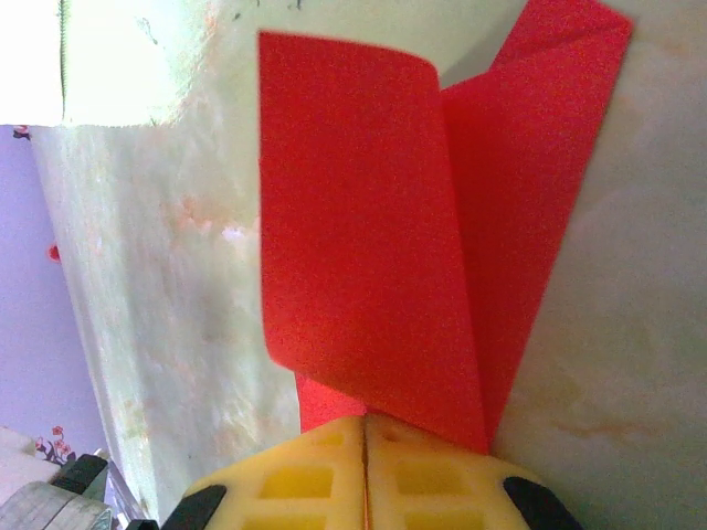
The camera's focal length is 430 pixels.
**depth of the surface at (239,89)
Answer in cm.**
11.4 centimetres

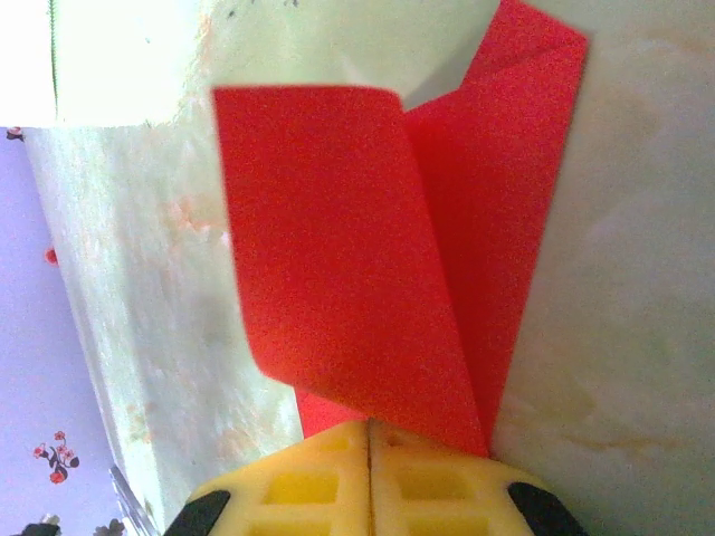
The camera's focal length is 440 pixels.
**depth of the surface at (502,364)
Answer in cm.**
6.7 centimetres

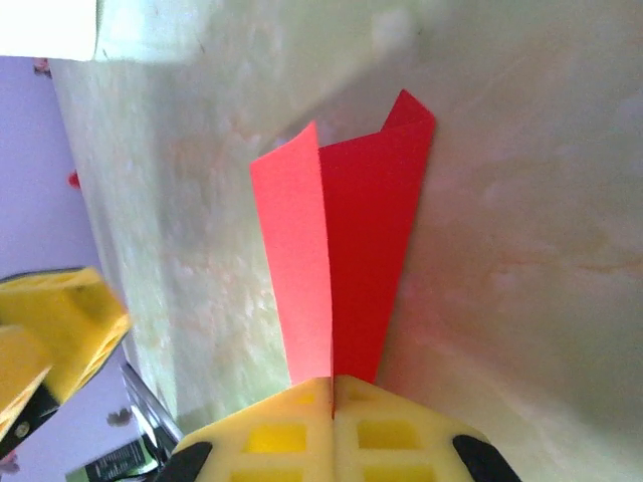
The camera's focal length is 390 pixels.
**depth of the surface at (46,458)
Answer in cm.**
61.0 centimetres

